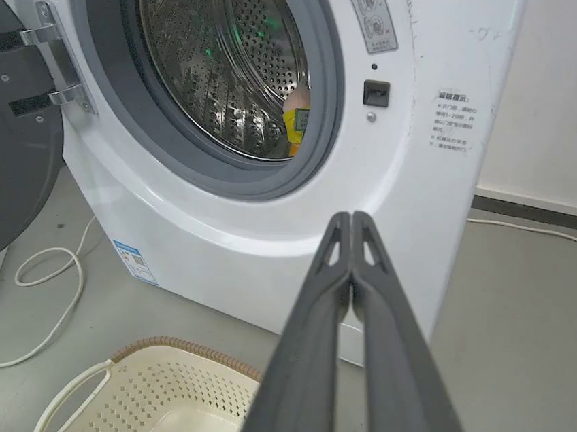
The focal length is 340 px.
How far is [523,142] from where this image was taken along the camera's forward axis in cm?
68.3

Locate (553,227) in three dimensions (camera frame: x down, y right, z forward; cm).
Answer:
(3.2, 66.2, 73.9)

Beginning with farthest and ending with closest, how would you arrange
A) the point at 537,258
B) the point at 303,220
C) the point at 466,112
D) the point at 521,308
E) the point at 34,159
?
the point at 537,258 > the point at 521,308 > the point at 34,159 > the point at 303,220 > the point at 466,112

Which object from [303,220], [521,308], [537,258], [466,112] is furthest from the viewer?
[537,258]

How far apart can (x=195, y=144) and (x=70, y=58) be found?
0.597 feet

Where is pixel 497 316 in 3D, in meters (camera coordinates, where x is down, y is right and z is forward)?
(0.201, 0.410, 0.607)

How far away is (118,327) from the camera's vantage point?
72.0 cm

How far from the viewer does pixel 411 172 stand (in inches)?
11.08

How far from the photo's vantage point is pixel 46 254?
3.027 ft

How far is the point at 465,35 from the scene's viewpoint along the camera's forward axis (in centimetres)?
20.1

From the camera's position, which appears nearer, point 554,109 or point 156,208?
point 156,208

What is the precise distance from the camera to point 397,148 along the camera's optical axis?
293 mm

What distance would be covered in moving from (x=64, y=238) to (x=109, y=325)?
1.201 ft

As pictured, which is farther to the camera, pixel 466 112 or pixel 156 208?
pixel 156 208

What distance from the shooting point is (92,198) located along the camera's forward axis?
62.7cm

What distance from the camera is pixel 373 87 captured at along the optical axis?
27.4 centimetres

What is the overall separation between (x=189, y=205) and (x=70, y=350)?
413mm

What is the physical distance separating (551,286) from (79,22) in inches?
35.76

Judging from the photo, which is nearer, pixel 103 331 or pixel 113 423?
pixel 113 423

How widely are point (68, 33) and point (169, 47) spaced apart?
119 millimetres

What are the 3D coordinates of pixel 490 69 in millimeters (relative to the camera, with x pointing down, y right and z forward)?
(-101, 137, 205)

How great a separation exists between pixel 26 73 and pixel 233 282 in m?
0.38

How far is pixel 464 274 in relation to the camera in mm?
692
